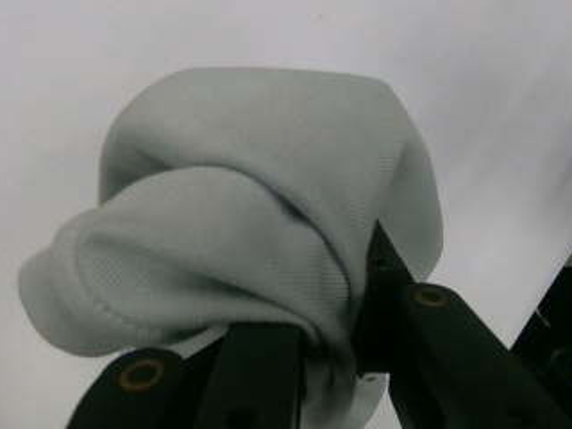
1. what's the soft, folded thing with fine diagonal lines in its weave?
It's a piece of cloth with a fine ribbed texture.
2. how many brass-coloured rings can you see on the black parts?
Two rings.
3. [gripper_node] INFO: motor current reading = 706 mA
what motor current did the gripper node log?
The gripper node logged a motor current of 706 mA.
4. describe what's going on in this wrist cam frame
A black two-fingered gripper is holding a bunched-up piece of grey-green cloth. The cloth is folded over itself above a plain, pale surface. A dark area shows at the right edge of the image.
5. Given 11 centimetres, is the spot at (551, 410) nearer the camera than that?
yes
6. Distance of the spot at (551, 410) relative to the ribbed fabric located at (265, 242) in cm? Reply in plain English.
Approximately 4.8 centimetres.
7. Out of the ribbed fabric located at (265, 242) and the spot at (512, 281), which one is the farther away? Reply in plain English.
It would be the spot at (512, 281).
